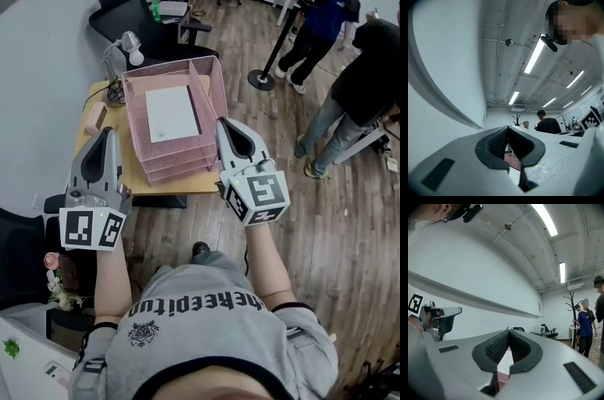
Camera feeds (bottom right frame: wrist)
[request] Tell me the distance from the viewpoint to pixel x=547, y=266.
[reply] It's about 1873 millimetres away.
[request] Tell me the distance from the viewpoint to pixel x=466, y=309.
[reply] It's about 838 millimetres away.
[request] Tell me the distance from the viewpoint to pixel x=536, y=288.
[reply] It's about 3199 millimetres away.
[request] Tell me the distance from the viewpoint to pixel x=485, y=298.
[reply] It's about 965 millimetres away.
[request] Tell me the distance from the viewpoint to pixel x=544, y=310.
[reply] It's about 3365 millimetres away.
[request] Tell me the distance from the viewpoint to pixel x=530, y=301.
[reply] It's about 2237 millimetres away.
